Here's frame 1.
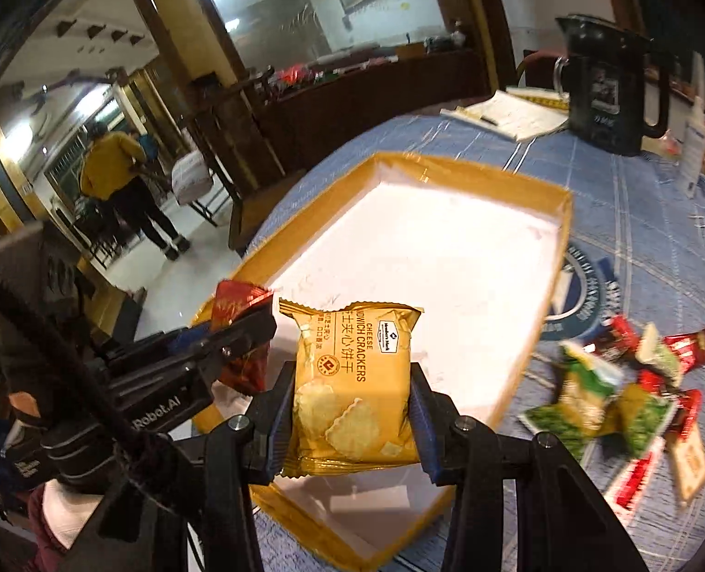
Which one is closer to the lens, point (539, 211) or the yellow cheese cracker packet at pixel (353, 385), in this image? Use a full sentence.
Between point (539, 211) and the yellow cheese cracker packet at pixel (353, 385), the one closer to the camera is the yellow cheese cracker packet at pixel (353, 385).
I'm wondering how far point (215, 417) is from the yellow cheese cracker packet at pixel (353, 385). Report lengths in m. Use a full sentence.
Going straight from the yellow cheese cracker packet at pixel (353, 385) to point (215, 417) covers 0.140 m.
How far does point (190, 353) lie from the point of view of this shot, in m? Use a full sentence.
The z-distance from the camera to point (190, 353) is 0.115 m.
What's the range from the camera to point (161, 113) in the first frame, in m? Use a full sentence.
Measured from the camera, point (161, 113) in the first frame is 3.276 m away.
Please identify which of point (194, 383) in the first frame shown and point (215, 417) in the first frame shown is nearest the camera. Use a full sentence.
Checking point (194, 383) in the first frame shown against point (215, 417) in the first frame shown, the one with less depth is point (194, 383) in the first frame shown.
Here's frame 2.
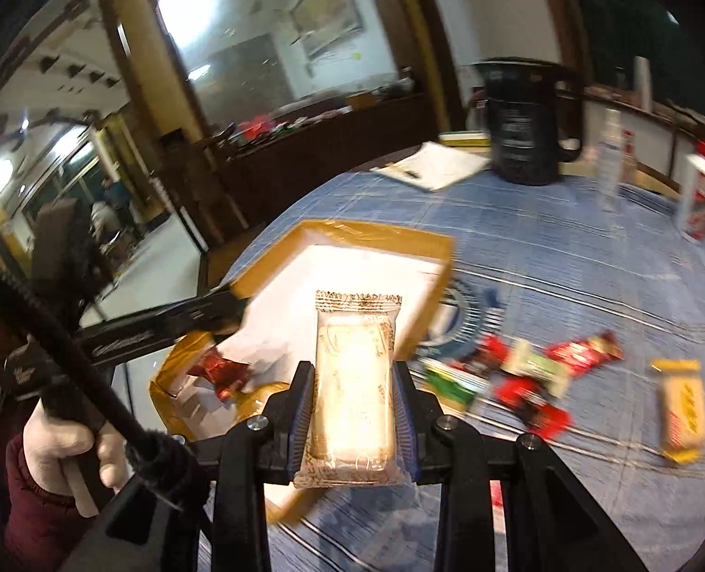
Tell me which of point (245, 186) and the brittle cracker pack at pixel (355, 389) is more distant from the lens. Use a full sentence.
For point (245, 186) versus the brittle cracker pack at pixel (355, 389), the deeper object is point (245, 186).
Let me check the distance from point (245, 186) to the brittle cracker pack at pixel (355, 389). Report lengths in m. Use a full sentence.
The distance of point (245, 186) from the brittle cracker pack at pixel (355, 389) is about 1.350 m.
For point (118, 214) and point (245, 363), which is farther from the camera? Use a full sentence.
Between point (245, 363) and point (118, 214), the one that lies farther from the camera is point (118, 214).
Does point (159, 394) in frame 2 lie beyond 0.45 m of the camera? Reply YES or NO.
NO
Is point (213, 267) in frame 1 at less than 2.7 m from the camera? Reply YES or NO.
YES
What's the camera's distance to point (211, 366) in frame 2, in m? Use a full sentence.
The camera is separated from point (211, 366) in frame 2 by 0.258 m.
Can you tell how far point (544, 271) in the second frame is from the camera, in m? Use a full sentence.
The range from the camera to point (544, 271) in the second frame is 0.273 m.
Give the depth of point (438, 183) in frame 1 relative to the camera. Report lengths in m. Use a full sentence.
In camera coordinates, point (438, 183) in frame 1 has a depth of 0.289 m.
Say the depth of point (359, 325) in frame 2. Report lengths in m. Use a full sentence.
In camera coordinates, point (359, 325) in frame 2 has a depth of 0.140 m.
